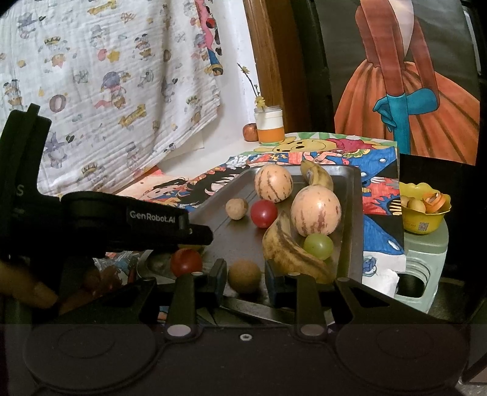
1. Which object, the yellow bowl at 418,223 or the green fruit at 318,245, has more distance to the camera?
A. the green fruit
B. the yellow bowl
B.
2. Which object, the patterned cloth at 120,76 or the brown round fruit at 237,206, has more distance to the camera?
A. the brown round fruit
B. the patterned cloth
B.
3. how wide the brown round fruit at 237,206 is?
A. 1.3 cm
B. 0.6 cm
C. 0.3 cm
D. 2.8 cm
D.
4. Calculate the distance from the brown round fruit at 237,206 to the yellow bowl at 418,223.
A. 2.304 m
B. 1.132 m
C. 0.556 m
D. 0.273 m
C.
